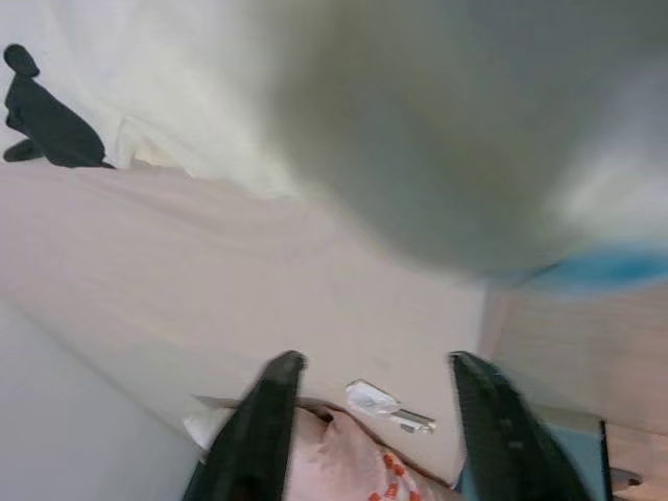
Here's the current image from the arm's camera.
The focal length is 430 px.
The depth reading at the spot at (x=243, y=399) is 9.4 cm.
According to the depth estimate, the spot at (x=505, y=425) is 8.3 cm from the camera.
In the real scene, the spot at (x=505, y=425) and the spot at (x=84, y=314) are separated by 94.9 cm, point to point.
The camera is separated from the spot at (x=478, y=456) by 9.1 cm.
